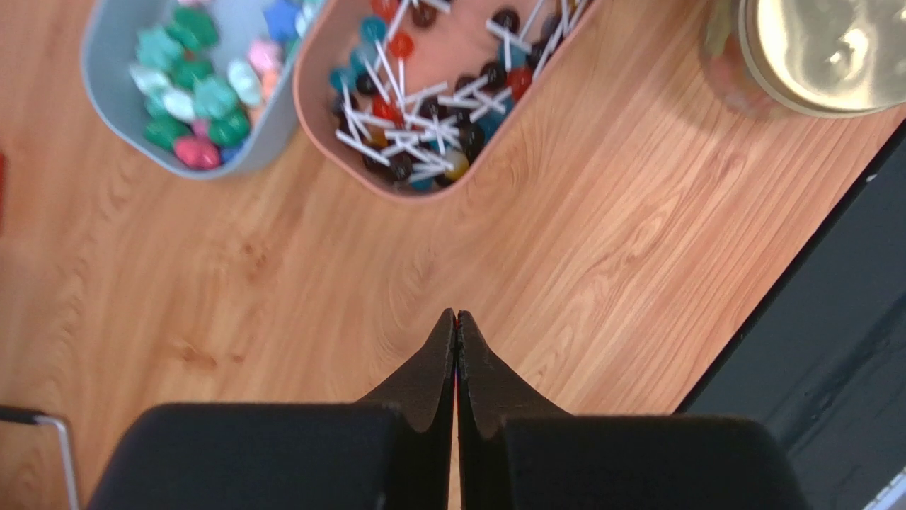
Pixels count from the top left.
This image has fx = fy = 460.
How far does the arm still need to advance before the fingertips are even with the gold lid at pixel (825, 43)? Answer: 9.1 centimetres
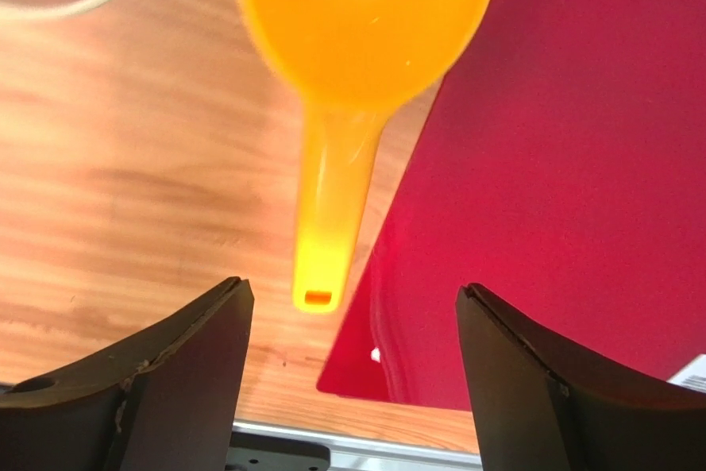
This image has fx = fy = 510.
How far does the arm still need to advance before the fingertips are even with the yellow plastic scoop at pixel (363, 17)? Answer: 3.9 centimetres
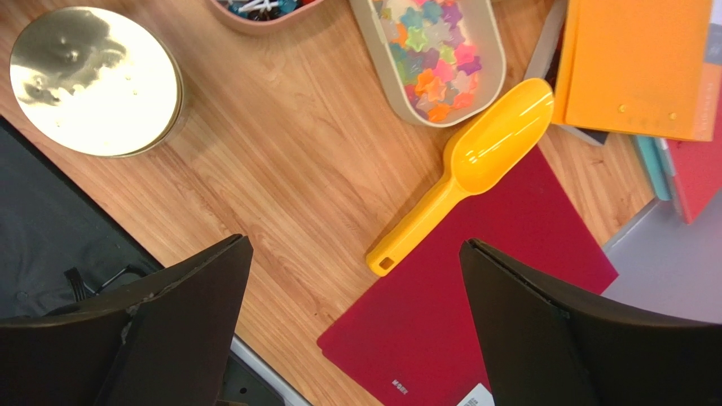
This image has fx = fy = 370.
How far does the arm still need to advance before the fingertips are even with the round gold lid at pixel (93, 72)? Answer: 10.5 centimetres
